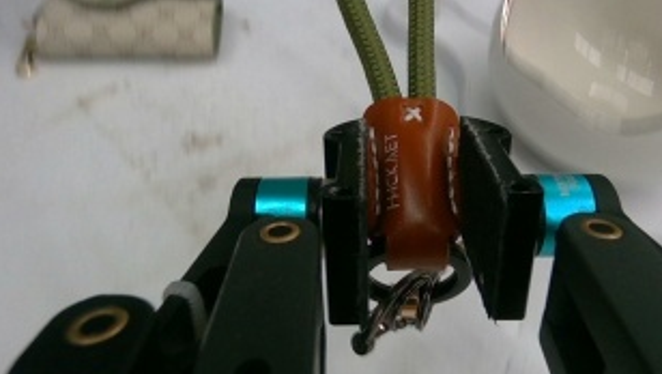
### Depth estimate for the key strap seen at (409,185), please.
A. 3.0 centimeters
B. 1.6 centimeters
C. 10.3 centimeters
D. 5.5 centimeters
C.

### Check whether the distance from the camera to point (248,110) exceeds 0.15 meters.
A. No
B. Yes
B.

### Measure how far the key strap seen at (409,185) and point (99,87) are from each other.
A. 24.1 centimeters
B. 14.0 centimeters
A.

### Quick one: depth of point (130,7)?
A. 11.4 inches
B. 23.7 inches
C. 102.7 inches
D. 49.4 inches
A.

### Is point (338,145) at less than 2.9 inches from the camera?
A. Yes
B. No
B.

